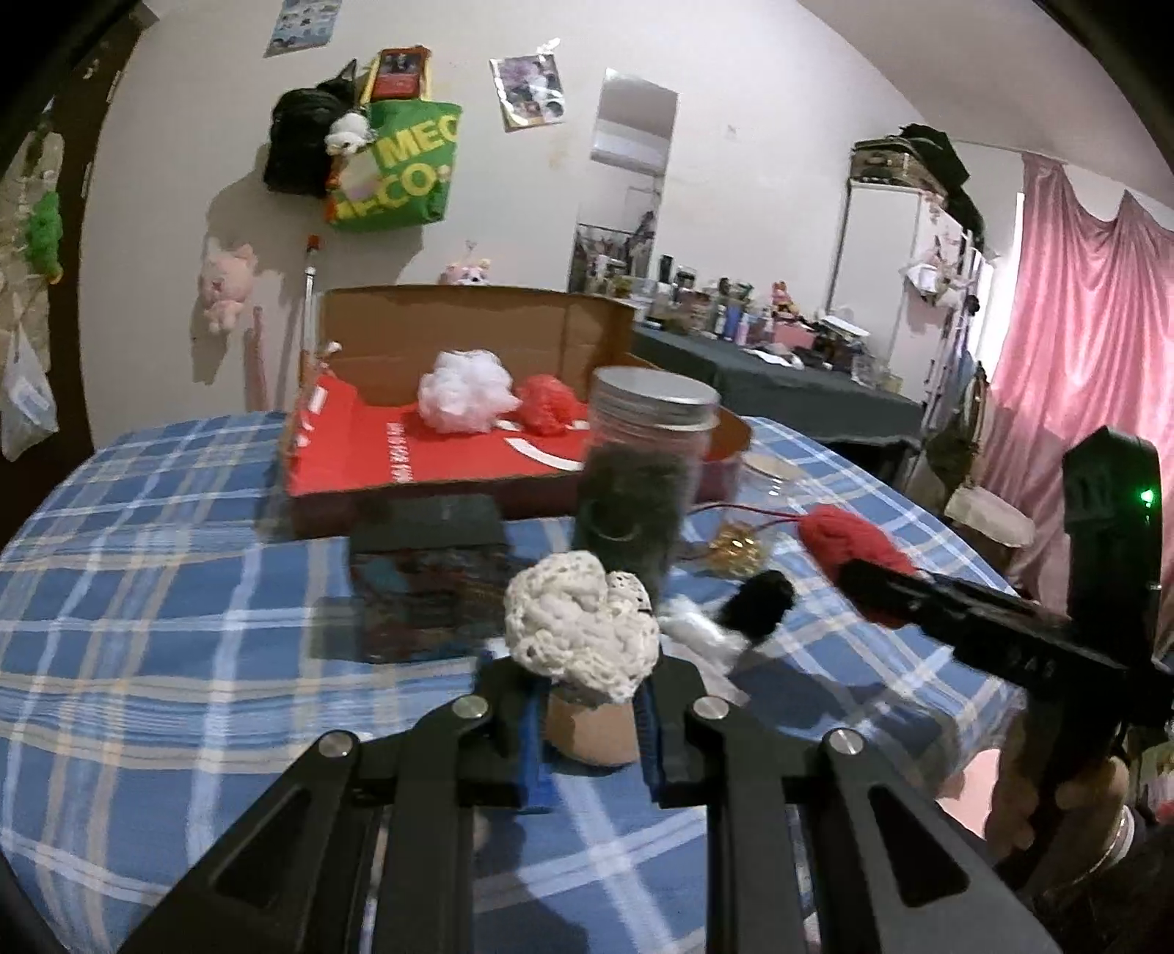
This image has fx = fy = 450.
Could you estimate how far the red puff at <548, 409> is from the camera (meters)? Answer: 0.440 meters
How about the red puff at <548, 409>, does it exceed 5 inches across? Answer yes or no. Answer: no
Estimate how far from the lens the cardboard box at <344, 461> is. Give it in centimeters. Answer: 31.5 centimeters
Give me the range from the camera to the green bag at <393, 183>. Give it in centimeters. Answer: 81.9 centimeters
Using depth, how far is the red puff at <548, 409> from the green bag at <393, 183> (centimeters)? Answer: 91.2 centimeters
